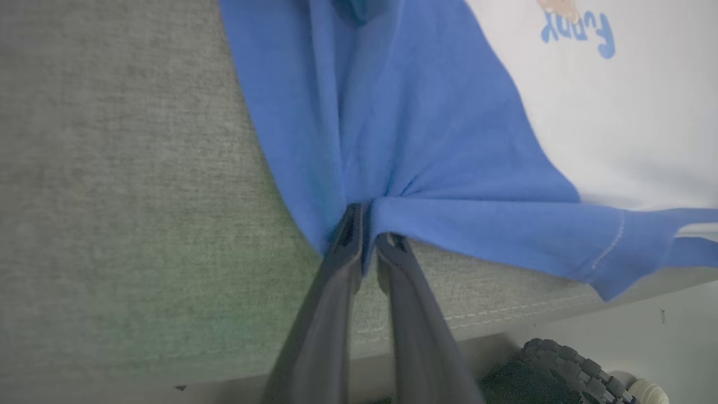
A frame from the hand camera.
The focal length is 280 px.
- Along the viewing direction, how far away is point <206, 201>?
- about 8.5 cm
- is the camera less than 5.6 cm away from point <54, 311>
Write 1 for yes and 0 for no.
- 0
- Guess how far point <465, 185> is from the lens.
- about 11.1 cm
- i need the depth for point <53, 138>
- about 7.2 cm
- What's the distance from my viewpoint to point <395, 197>?
- about 9.7 cm
- Distance between point <54, 311> and point <263, 108> please
- about 8.9 cm
- Along the viewing direction, how far away is point <263, 108>?
- about 8.7 cm
